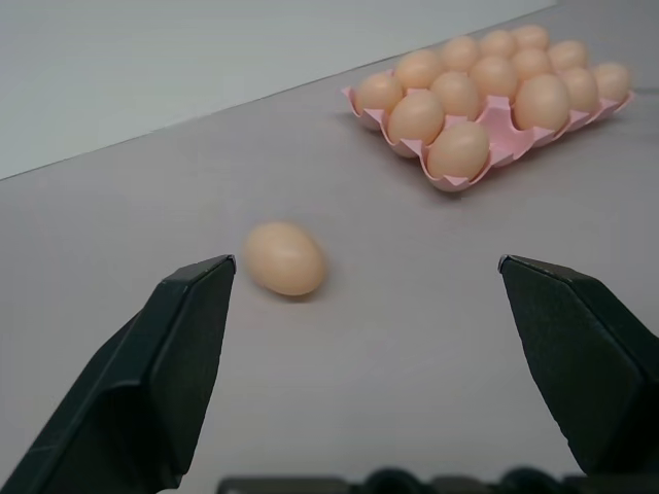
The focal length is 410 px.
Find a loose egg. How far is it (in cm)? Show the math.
Location: (286, 257)
Edges: (245, 259), (325, 259)
Apparent span = 325 - 245 = 80 px
Real span ≈ 4.3 cm
Distance from the camera = focal length × real span / apparent span = 410 × 4.3 / 80 = 22.0 cm
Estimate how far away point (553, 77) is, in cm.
30.0
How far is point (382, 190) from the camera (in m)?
0.283
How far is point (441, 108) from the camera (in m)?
0.292
